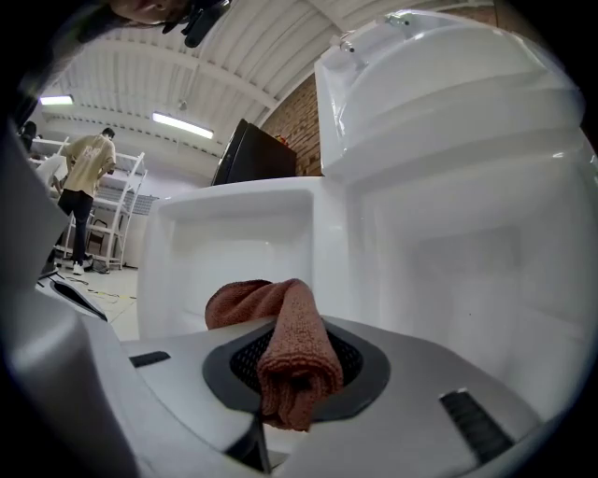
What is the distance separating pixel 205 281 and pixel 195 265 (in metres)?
0.03

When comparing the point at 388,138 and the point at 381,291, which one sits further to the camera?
the point at 381,291

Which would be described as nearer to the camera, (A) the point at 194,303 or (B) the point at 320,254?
(B) the point at 320,254

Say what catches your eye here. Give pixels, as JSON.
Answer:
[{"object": "cabinet wall", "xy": [467, 271]}, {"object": "cloth", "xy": [285, 326]}, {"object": "person", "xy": [89, 177]}]

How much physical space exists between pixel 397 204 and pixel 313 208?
0.264 feet

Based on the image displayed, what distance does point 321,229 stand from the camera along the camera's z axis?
127mm

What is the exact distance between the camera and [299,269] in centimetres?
14.9

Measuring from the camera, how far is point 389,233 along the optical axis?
0.12 metres

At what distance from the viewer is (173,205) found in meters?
0.17

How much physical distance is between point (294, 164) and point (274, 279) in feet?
2.89

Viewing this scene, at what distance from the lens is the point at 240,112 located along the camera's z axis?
2106 millimetres

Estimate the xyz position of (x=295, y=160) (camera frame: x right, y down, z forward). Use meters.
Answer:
(-0.026, -0.520, 0.866)

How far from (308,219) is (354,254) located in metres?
0.06

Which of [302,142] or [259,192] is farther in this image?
[302,142]

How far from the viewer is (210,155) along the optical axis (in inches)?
122.66

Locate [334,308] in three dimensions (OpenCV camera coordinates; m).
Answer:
(0.028, 0.058, 0.107)

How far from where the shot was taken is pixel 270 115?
1818 mm

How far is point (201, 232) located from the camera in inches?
7.22
